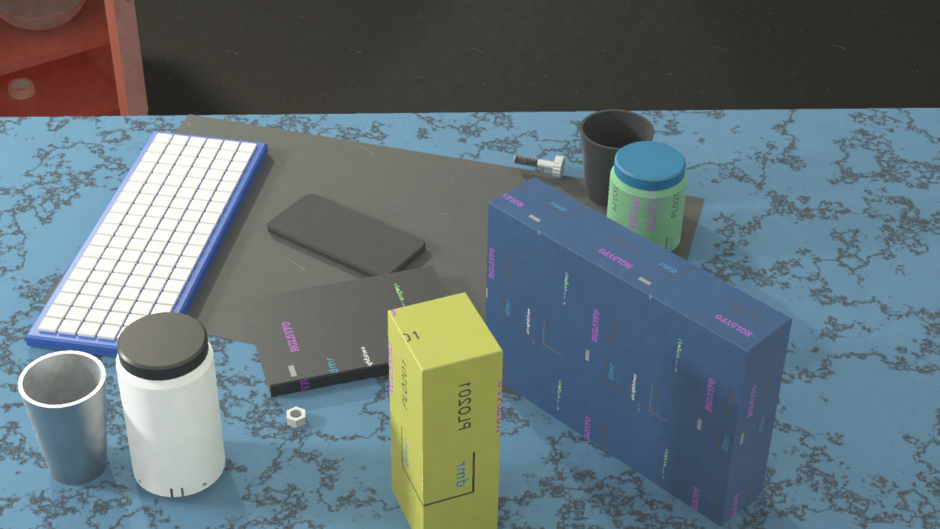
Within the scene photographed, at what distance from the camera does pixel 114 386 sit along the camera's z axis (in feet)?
4.696

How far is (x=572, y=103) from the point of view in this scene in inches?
121.02

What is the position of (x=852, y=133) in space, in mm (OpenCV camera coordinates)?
(430, -147, 1784)

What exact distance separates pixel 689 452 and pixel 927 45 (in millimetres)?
2210

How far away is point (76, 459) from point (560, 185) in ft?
2.036

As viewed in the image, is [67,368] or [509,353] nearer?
[67,368]

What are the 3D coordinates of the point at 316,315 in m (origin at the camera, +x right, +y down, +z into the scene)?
(-0.145, 0.048, 1.493)

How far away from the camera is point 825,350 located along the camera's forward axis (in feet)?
4.867

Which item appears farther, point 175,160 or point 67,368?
point 175,160

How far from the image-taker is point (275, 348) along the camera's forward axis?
1454 millimetres

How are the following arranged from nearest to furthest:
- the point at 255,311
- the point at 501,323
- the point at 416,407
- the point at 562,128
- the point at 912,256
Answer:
the point at 416,407 < the point at 501,323 < the point at 255,311 < the point at 912,256 < the point at 562,128

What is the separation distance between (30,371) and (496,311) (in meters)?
0.399

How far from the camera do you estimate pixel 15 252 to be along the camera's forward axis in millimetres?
1589

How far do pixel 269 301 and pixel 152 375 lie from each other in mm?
281

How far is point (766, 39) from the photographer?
3286mm

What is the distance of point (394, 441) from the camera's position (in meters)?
1.285

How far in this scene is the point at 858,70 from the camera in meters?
3.190
